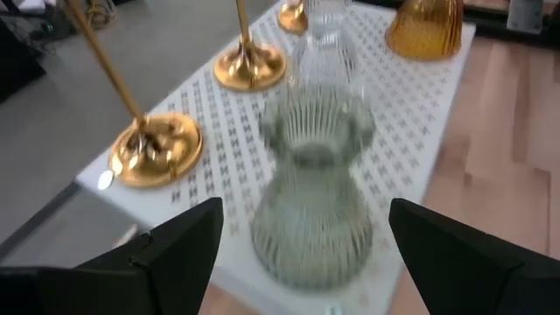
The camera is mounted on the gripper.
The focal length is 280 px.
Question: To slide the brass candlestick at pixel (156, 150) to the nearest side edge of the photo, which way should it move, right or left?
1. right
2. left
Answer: 2

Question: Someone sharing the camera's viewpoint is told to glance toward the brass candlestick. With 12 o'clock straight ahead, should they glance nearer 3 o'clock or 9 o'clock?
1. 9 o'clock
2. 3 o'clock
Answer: 1

